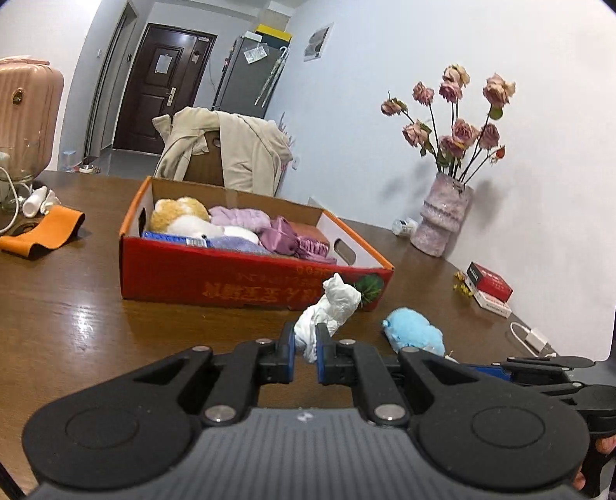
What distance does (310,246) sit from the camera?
45.2 centimetres

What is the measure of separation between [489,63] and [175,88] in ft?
14.70

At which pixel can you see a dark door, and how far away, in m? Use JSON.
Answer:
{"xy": [160, 88], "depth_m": 3.616}

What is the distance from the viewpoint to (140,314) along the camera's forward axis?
0.795 feet

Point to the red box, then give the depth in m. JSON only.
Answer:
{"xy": [246, 276], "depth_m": 0.291}

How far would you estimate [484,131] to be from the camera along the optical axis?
608 mm

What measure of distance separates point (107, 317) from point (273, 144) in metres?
1.07

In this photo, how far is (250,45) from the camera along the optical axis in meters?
2.42

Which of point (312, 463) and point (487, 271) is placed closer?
point (312, 463)

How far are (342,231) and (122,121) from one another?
15.651 ft

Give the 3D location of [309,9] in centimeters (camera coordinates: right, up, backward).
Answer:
(1.9, 256.1, -229.2)

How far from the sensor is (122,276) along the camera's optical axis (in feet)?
0.78

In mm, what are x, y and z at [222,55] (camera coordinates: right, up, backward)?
(-1345, 3089, -3698)

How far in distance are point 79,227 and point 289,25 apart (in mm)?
3664

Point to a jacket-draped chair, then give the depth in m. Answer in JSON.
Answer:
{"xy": [226, 150], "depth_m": 1.102}

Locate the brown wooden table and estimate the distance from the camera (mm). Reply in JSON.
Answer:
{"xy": [75, 309], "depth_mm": 206}

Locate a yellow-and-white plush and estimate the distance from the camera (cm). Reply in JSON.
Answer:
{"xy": [180, 218], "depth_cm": 35.0}

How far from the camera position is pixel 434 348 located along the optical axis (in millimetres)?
314

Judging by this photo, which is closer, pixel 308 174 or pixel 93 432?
pixel 93 432

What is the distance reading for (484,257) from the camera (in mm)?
743

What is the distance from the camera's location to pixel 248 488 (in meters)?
0.04

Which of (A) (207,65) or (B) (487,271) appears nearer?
(B) (487,271)

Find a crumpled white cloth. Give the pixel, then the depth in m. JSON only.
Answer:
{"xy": [331, 309], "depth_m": 0.167}
